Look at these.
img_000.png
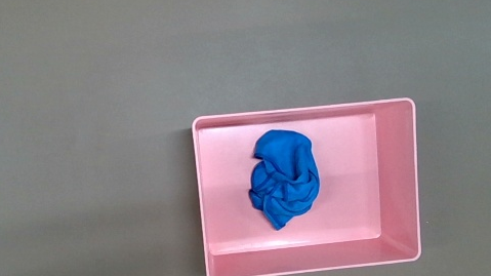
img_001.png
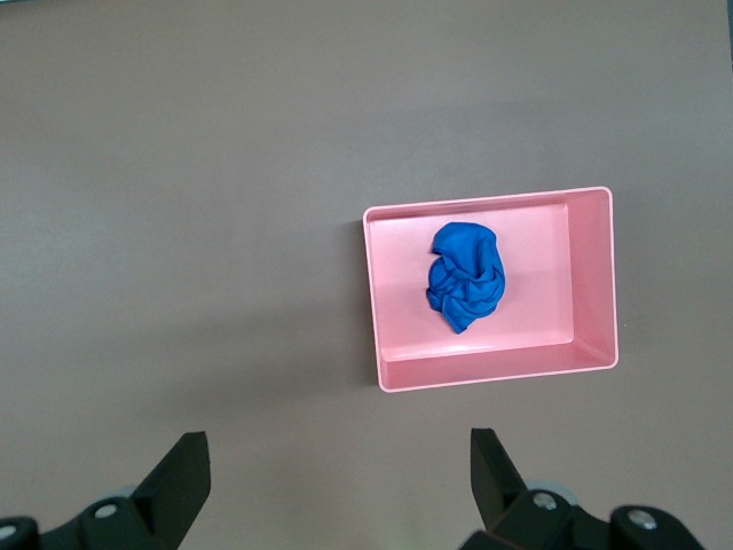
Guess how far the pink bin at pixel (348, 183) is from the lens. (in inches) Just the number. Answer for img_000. 26.2
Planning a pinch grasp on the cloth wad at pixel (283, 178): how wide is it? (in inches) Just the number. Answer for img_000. 4.3
